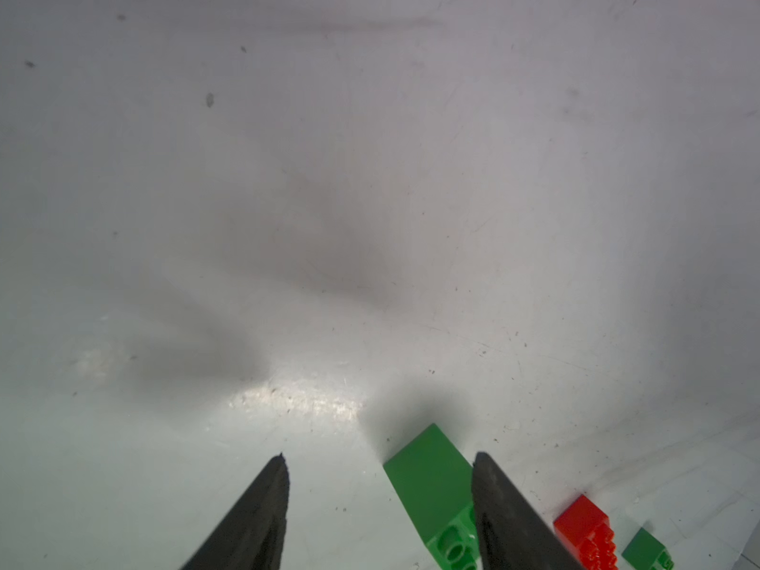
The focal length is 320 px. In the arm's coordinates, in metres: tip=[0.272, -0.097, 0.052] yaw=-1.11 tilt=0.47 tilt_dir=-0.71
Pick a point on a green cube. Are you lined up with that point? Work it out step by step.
Green cube: at (435, 497)
Where the gripper would land: (327, 395)
Offset right in the image ~ 0.007 m
Offset up in the image ~ 0.009 m (measured in the arm's xy plane; from this camera angle, the point appears below the landing spot)
Image right, in the arm's axes = (cos(yaw), sin(yaw)) = (cos(-1.11), sin(-1.11)) = (0.445, -0.896)
Image up, in the arm's axes = (-sin(yaw), cos(yaw)) = (0.896, 0.445)
Move = offset right * image right + offset up * image up = 0.007 * (0.445, -0.896) + 0.009 * (0.896, 0.445) = (0.011, -0.002) m
Target = tip + move = (0.272, -0.097) + (0.011, -0.002) = (0.283, -0.099) m
Length of the move = sqrt(0.011**2 + (-0.002)**2) = 0.011 m
Lined up (within 0.02 m)? 0.011 < 0.02, so yes
